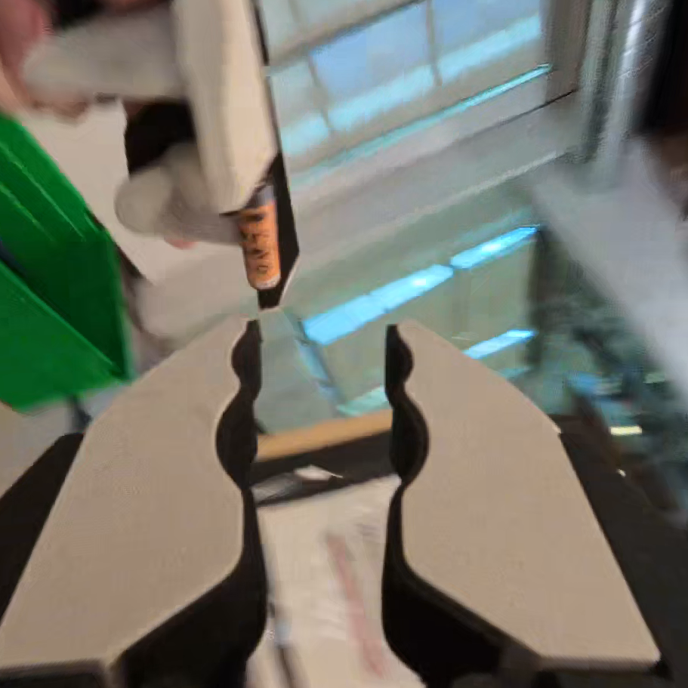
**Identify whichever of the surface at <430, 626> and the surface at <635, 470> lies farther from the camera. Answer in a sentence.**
Of the surface at <430, 626> and the surface at <635, 470>, the one with the larger depth is the surface at <635, 470>.

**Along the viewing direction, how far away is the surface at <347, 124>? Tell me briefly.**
The depth at the surface at <347, 124> is 3.55 metres.

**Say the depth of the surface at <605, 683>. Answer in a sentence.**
The camera sees the surface at <605, 683> at a depth of 0.06 metres.

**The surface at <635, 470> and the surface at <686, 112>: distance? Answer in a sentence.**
A string stretched from the surface at <635, 470> to the surface at <686, 112> would measure 2.69 metres.

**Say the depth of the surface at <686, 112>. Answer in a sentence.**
The range from the camera to the surface at <686, 112> is 3.69 metres.

